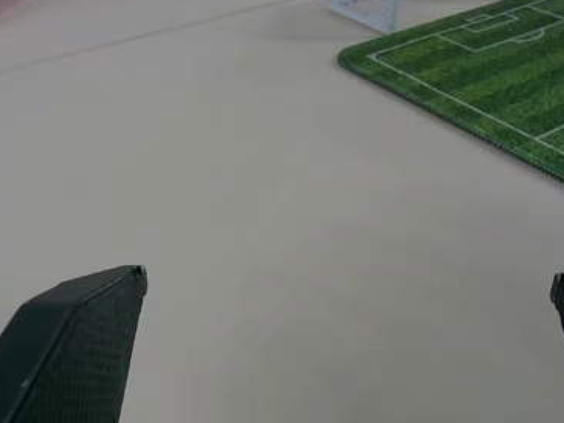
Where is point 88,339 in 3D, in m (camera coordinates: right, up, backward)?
(-0.025, -0.016, -0.077)

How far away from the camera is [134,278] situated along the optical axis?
9.9 centimetres

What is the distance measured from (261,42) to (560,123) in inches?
6.56

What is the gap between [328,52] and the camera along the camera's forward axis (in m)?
0.325

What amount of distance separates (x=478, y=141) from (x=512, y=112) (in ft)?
0.089

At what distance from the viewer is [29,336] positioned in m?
0.070

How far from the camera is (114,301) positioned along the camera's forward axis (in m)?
0.088

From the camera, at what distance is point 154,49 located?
336 mm

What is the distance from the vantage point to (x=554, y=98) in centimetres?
27.0

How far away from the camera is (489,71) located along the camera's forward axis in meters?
0.294

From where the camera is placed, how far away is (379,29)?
0.343 meters

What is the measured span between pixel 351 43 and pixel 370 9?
4.3 cm

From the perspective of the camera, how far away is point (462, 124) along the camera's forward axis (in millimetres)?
256

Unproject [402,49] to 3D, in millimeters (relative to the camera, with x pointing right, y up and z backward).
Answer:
(62, 83, -316)

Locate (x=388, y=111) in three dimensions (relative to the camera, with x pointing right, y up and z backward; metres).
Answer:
(0.048, 0.045, -0.272)
